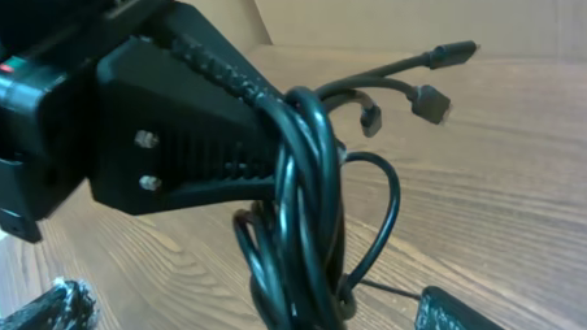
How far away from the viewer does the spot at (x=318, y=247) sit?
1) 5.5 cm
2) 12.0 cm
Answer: 2
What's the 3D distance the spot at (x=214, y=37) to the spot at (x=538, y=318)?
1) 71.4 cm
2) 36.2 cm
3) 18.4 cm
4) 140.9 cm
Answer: 2
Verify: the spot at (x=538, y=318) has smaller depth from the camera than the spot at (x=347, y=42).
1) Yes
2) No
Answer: 1
